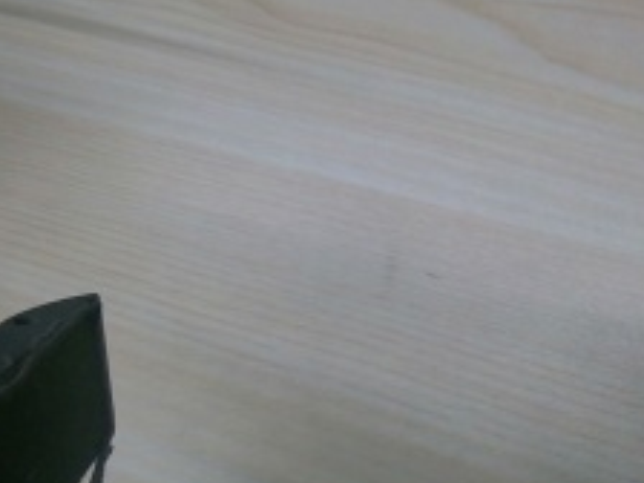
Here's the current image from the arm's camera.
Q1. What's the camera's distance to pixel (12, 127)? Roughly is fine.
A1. 19 centimeters

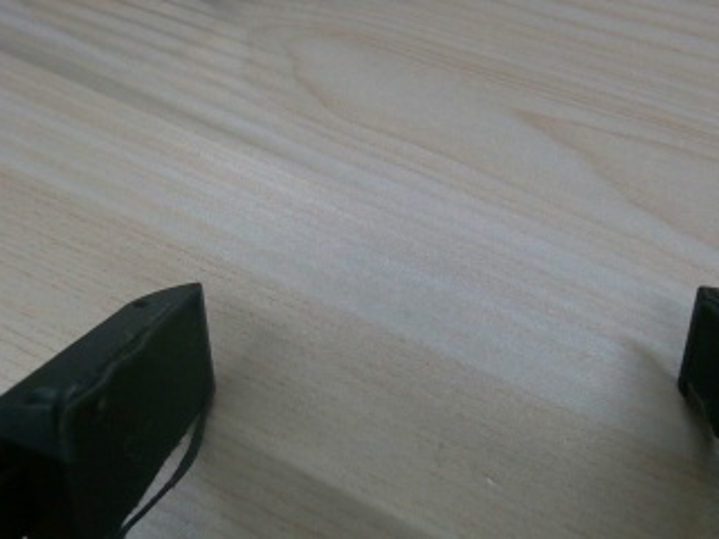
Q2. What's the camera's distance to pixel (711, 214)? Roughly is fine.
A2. 11 centimeters

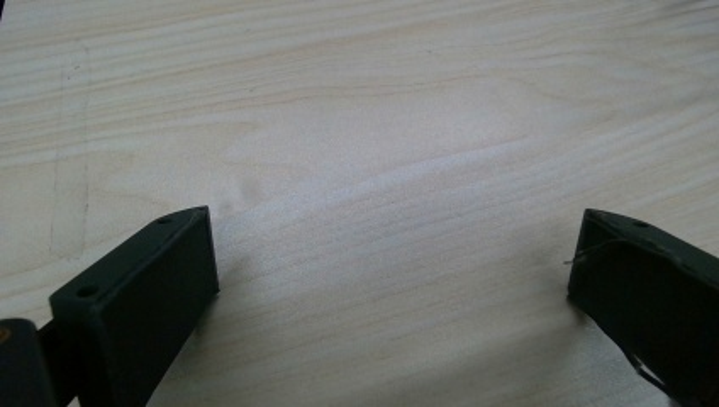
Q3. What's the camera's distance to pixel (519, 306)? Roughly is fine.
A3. 10 centimeters

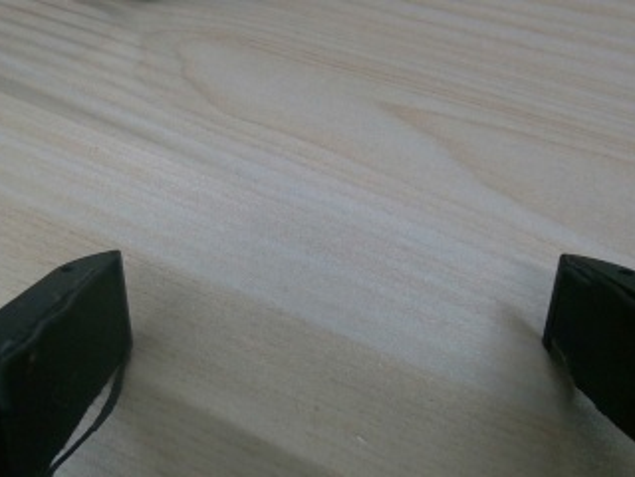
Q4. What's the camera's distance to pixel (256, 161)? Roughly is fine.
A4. 12 centimeters

